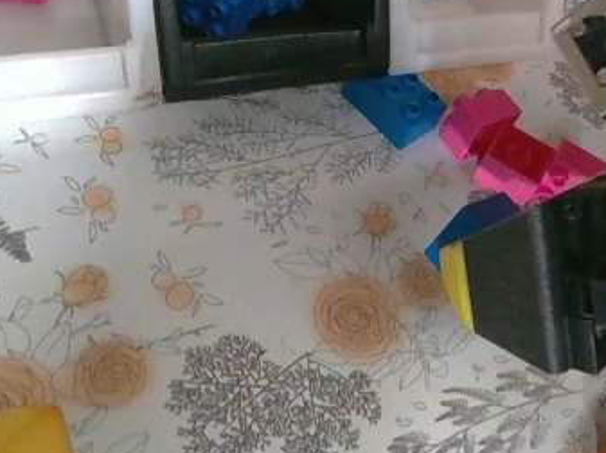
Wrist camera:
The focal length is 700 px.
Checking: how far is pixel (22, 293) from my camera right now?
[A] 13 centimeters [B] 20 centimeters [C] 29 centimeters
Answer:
[C] 29 centimeters
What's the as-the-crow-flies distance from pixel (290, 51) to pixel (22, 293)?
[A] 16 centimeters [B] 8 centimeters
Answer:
[A] 16 centimeters
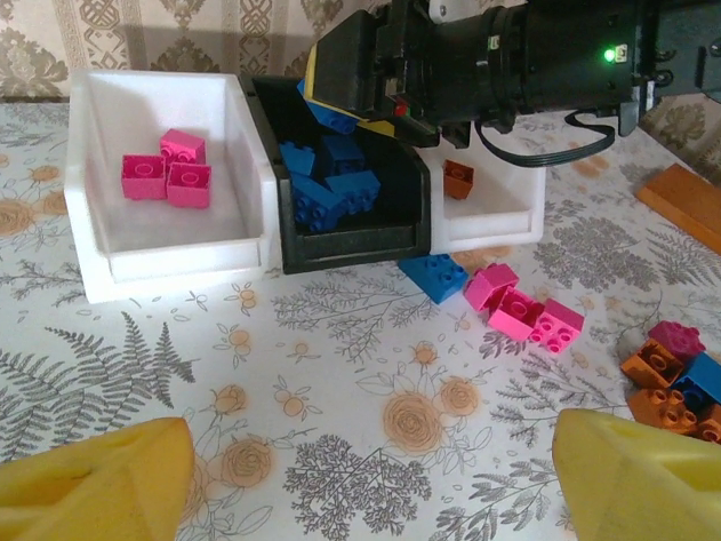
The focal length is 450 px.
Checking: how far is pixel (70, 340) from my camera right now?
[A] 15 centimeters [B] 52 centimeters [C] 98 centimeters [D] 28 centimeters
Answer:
[D] 28 centimeters
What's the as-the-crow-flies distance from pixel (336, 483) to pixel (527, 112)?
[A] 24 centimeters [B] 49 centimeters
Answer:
[A] 24 centimeters
